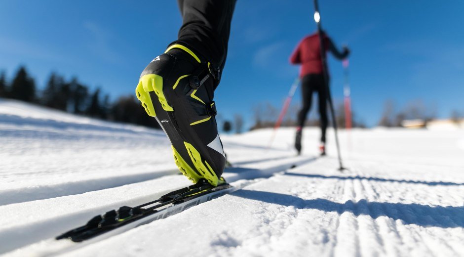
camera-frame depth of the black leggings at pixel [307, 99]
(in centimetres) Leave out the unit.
301.3
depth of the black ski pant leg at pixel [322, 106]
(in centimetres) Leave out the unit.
308.3
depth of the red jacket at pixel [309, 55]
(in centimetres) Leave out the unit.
307.3
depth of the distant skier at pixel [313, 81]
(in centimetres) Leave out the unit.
299.5
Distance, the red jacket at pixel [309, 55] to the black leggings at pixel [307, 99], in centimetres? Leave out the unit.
53.7
